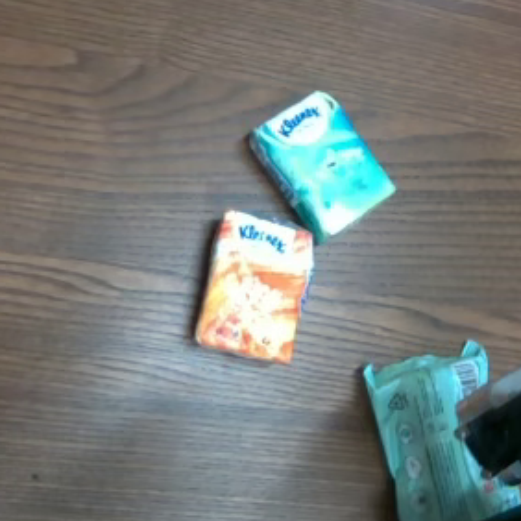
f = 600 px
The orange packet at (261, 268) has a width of 0.053 m.
